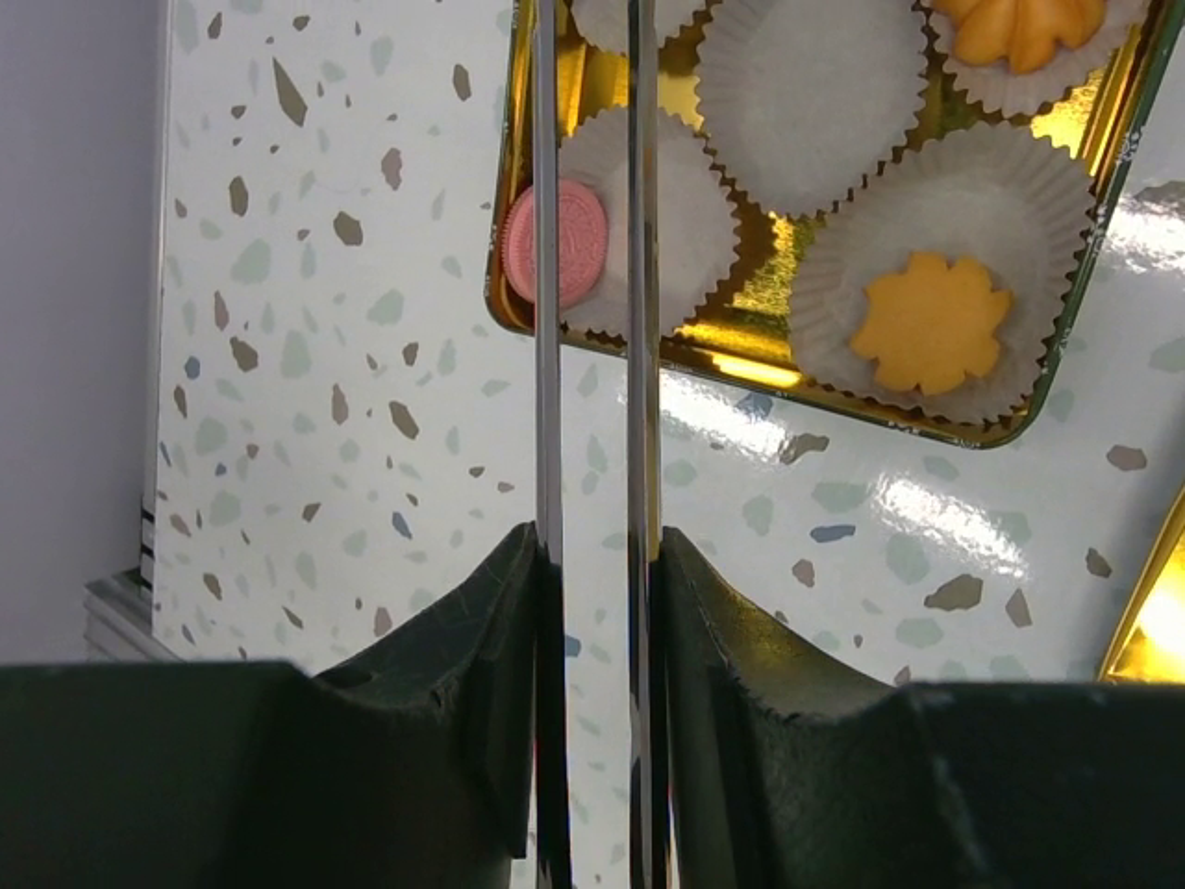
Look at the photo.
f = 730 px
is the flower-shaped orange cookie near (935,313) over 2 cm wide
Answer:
Yes
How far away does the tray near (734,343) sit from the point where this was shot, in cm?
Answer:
26.0 cm
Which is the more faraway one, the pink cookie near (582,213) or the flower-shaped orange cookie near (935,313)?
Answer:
The pink cookie
